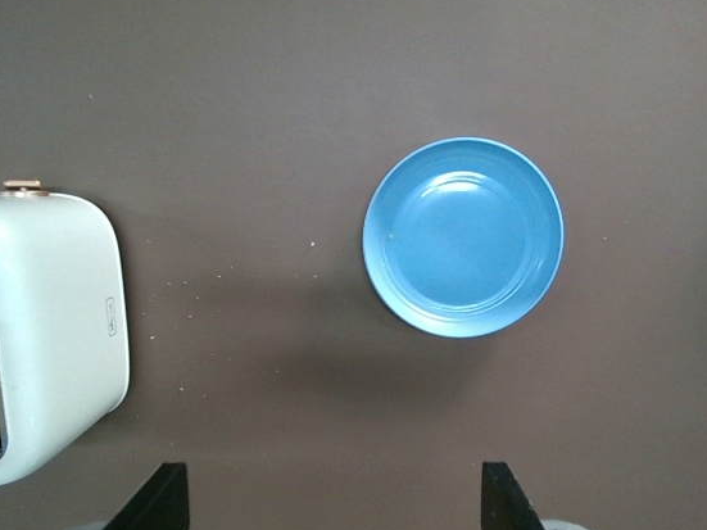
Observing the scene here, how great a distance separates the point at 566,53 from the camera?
0.486m

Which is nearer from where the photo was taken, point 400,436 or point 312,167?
point 312,167

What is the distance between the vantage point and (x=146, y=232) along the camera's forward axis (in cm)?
51.5

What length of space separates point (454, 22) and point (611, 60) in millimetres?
160

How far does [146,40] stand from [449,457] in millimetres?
534

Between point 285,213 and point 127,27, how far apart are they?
0.754 ft

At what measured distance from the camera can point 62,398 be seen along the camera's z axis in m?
0.405

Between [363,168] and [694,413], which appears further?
[694,413]

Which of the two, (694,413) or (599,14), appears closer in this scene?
(599,14)

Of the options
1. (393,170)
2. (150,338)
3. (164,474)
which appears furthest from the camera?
(150,338)

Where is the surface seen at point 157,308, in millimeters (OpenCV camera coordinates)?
(-206, 46, 527)

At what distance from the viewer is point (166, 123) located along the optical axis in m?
0.500

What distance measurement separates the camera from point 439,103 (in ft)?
1.620

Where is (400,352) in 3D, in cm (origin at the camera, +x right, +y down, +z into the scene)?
(5.1, 9.4, 53.1)

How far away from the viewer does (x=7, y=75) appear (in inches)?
19.49

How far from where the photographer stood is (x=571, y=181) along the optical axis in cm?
50.3

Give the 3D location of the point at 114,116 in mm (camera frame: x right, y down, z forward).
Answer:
(-235, -146, 499)

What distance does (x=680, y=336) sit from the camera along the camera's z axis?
1.724 ft

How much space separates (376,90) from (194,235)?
23.4cm

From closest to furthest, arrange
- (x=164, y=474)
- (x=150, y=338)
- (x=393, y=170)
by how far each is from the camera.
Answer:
(x=164, y=474), (x=393, y=170), (x=150, y=338)

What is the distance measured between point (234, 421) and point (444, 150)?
0.364m

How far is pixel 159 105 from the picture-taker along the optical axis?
49.7 centimetres

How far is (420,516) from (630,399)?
27.2 centimetres
